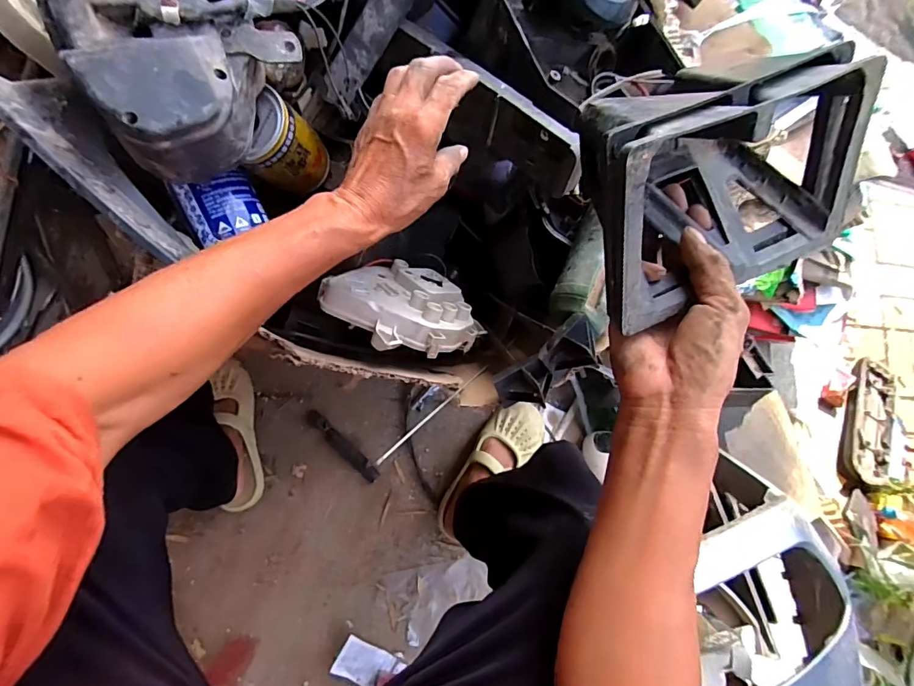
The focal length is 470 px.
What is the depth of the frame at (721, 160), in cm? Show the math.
Opposite edges: (577, 131), (885, 71)
Real size ≈ 18.2 cm
Size in the image = √((885 - 577)² + (131 - 71)²) = 314 px
Depth = focal length × real size / size in the image = 470 × 18.2 / 314 = 27.2 cm
